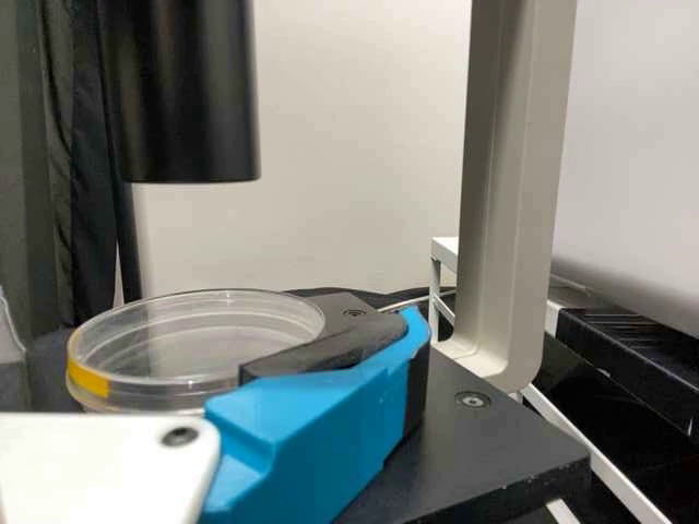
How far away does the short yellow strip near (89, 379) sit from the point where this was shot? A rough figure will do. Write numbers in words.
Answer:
One hundred forty-four millimetres
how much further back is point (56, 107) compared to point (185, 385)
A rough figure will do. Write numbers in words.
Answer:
Six hundred sixty-seven millimetres
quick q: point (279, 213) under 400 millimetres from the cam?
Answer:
No
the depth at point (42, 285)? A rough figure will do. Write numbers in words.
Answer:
Eight hundred fourteen millimetres
